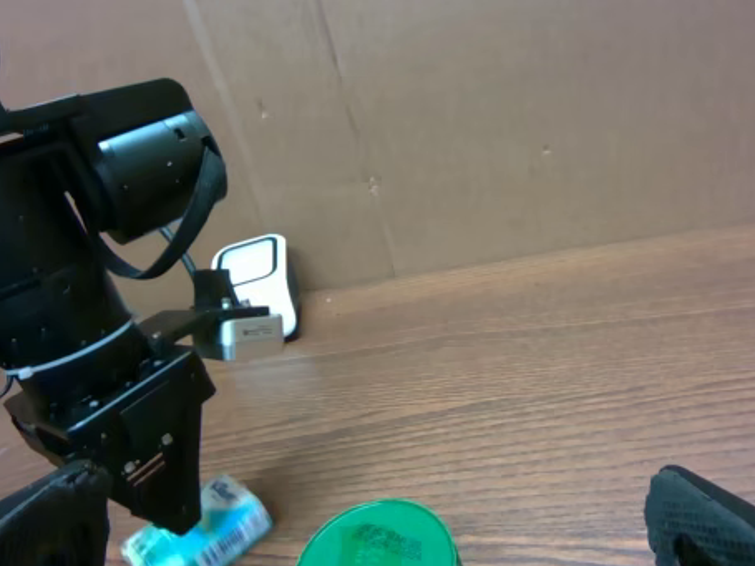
**Question:** displacement to the teal packet seen at 175,561, fingertip origin, gripper axes
Use cm.
**Answer:** Head 11.9 cm to the left, 18.6 cm down and 13.4 cm forward.

